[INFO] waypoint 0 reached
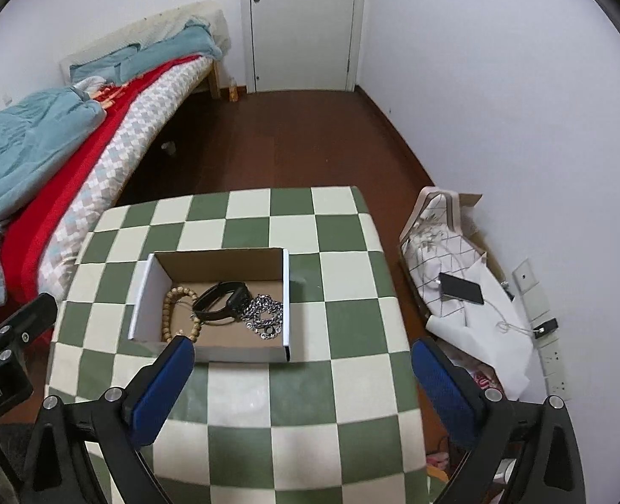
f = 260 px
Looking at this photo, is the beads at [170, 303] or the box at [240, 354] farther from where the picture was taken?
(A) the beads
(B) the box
A
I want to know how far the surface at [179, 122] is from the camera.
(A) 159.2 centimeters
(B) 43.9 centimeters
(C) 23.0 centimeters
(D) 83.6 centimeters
A
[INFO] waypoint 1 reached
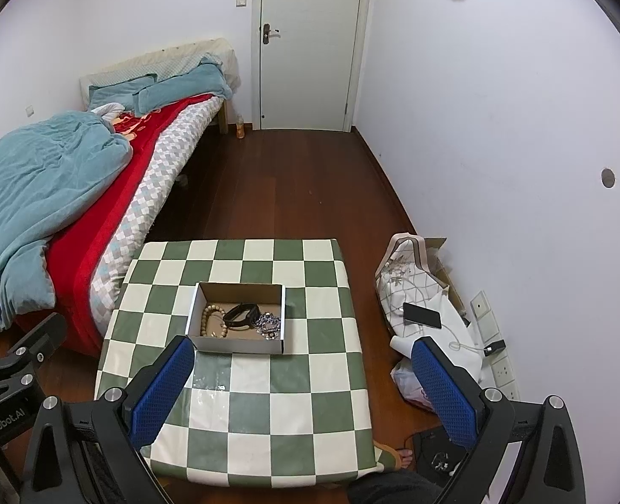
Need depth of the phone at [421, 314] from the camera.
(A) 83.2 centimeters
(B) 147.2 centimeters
A
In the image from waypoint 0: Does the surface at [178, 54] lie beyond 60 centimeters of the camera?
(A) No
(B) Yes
B
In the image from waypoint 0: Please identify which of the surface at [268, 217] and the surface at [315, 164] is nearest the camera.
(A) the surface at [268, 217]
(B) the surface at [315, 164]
A
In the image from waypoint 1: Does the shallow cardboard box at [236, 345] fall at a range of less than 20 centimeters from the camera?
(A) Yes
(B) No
B
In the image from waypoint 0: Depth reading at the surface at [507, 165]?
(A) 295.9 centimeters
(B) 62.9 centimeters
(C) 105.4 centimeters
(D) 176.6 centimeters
B
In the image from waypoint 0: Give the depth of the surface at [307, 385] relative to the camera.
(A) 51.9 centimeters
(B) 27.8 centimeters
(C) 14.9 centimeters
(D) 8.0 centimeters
B
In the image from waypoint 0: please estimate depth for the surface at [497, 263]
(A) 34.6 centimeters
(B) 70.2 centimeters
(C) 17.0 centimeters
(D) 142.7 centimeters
B
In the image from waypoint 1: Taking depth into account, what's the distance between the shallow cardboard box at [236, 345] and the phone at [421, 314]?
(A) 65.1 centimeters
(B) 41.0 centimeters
A
